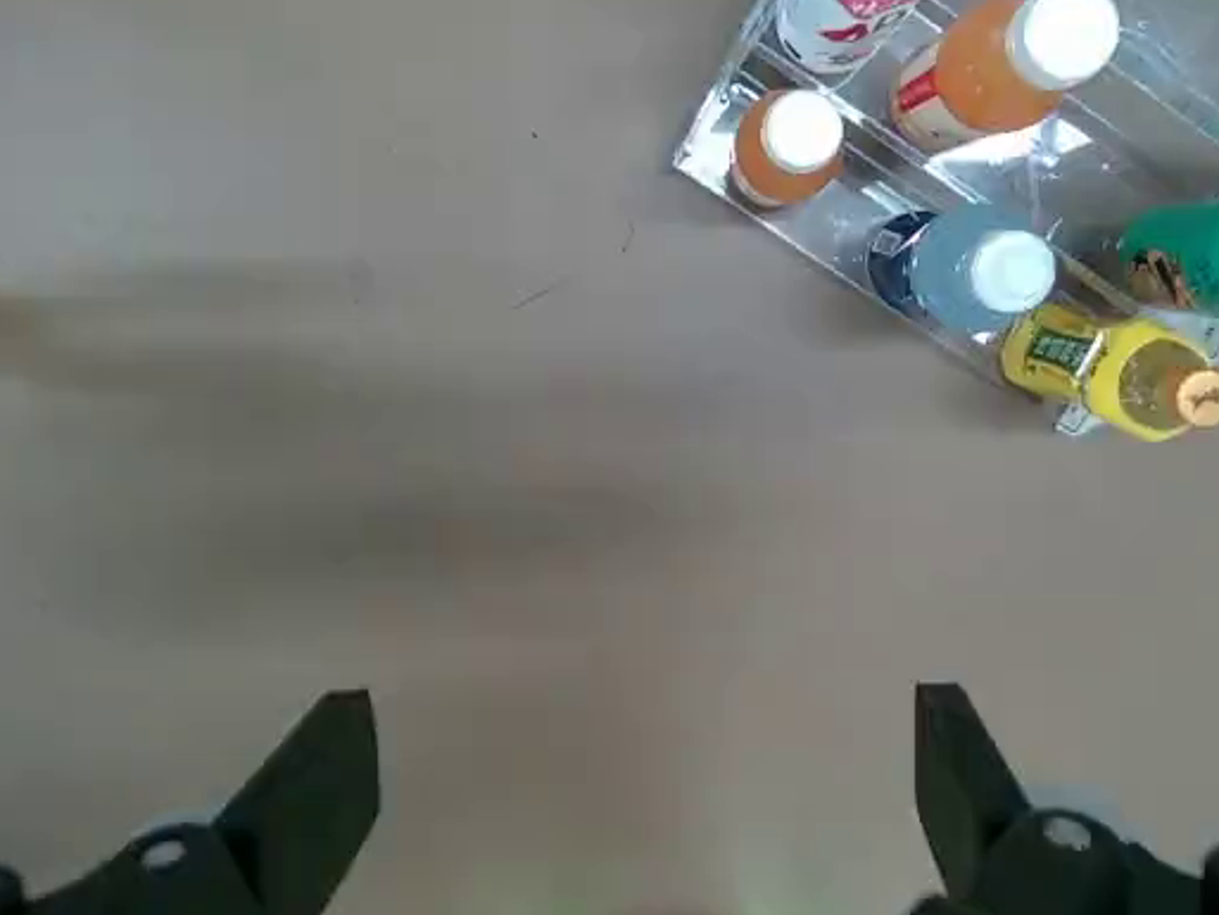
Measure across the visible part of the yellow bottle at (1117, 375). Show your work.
Real size ≈ 6.0 cm
Edges: (1099, 418), (1142, 320)
Apparent size = √((1142 - 1099)² + (418 - 320)²) = 107 px
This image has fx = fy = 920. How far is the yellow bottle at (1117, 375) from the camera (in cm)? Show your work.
Depth = focal length × real size / apparent size = 920 × 6.0 / 107 = 51.6 cm
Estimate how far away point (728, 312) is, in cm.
66.6
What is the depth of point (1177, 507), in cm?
68.6
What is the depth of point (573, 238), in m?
0.659
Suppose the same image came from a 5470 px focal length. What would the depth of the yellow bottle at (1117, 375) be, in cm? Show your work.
Depth = focal length × real size / apparent size = 5470 × 6.0 / 107 = 306.7 cm
